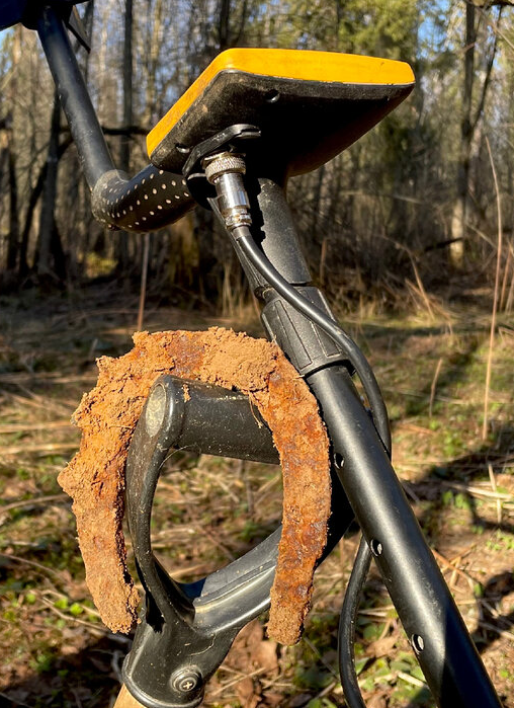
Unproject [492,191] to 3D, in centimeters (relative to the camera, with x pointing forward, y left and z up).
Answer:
(861, -244, 169)

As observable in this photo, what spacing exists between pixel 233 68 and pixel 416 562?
0.46 metres

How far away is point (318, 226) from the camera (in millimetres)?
5525

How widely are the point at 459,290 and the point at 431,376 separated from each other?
91.3 inches

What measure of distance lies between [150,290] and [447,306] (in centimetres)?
207

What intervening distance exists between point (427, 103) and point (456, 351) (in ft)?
21.8

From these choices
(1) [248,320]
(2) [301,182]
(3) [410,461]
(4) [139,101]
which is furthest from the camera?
(4) [139,101]

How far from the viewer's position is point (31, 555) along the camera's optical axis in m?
2.49

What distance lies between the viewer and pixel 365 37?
9.74 meters

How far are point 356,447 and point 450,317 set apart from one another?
430 cm

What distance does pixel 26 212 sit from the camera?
7.44m

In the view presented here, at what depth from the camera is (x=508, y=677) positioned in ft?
6.31

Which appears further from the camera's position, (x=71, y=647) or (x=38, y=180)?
(x=38, y=180)

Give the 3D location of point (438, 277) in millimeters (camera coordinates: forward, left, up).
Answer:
(6335, -1385, 590)

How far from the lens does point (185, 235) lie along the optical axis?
5639 mm

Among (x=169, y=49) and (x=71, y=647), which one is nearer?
(x=71, y=647)

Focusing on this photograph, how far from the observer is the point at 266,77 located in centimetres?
73

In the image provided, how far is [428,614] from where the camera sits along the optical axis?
2.32ft

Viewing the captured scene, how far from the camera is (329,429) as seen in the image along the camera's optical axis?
759mm

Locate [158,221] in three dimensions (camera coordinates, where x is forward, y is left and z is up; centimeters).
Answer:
(101, 12, 16)

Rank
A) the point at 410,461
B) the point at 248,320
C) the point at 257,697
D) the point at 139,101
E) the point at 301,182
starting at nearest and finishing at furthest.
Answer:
the point at 257,697 < the point at 410,461 < the point at 248,320 < the point at 301,182 < the point at 139,101

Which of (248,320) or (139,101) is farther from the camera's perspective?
(139,101)

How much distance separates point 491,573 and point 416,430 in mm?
973
